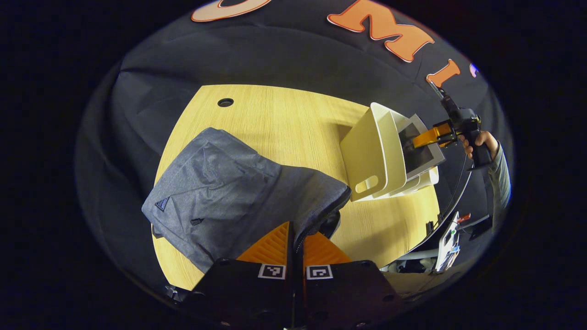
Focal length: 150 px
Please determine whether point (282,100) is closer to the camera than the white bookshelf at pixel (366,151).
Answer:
nope
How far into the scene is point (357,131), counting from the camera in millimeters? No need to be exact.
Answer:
376
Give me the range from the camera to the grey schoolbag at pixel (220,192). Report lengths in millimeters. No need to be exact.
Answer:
267
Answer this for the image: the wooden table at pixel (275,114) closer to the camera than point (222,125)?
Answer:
nope
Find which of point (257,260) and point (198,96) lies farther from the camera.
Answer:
point (198,96)
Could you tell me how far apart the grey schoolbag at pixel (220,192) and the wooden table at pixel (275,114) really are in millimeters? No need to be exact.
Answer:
321
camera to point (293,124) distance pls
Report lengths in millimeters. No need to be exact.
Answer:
442
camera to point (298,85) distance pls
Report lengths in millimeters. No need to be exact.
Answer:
503
